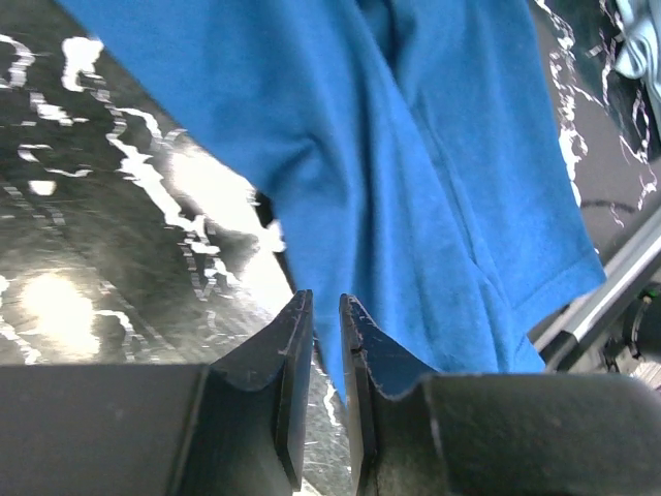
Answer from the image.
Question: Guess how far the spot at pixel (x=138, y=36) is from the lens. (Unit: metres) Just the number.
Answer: 0.155

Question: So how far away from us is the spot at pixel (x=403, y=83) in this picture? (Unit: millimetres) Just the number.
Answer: 207

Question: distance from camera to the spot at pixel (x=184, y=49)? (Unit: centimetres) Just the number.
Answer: 16.3

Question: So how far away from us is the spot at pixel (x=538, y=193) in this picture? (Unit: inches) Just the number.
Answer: 10.4

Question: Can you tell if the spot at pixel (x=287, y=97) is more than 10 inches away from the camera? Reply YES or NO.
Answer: NO

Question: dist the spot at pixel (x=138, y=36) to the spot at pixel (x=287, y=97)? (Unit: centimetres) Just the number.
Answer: 6.2

